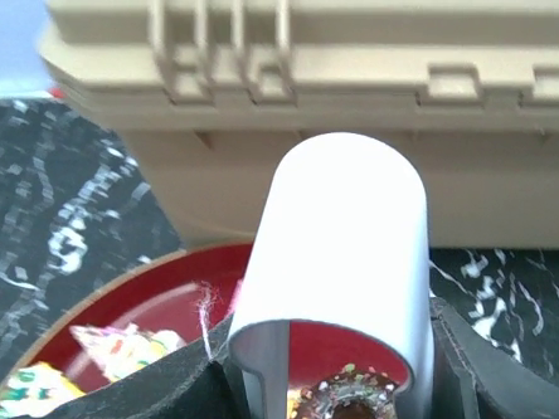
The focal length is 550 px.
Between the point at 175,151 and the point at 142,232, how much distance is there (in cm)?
14.1

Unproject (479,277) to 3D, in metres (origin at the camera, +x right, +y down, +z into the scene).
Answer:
(0.148, 0.050, 0.385)

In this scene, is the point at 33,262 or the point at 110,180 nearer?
the point at 33,262

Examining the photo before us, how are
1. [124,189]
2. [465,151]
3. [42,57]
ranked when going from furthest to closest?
1. [124,189]
2. [465,151]
3. [42,57]

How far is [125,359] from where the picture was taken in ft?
1.11

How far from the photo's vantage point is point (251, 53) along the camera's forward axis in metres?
0.26

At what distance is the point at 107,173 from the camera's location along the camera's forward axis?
19.67 inches

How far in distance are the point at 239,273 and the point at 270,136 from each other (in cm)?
13.1

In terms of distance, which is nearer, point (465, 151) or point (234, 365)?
point (234, 365)

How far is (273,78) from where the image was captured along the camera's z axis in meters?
0.26

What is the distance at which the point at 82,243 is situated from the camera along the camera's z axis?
0.45 m

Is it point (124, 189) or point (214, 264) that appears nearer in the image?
point (214, 264)

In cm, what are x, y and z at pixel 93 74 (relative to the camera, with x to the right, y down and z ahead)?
(-8.3, -6.1, 27.2)

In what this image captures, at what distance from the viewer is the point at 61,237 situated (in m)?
0.46

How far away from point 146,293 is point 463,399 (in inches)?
13.52

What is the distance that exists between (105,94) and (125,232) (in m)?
0.20

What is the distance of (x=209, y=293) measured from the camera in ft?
1.31

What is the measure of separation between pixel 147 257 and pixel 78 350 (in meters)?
0.09

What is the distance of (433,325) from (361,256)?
2.3cm

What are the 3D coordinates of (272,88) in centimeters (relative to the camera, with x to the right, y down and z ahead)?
(-0.2, -5.6, 26.2)

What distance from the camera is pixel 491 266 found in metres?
0.39

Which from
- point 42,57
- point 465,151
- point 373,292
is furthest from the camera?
point 465,151

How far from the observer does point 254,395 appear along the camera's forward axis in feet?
0.37
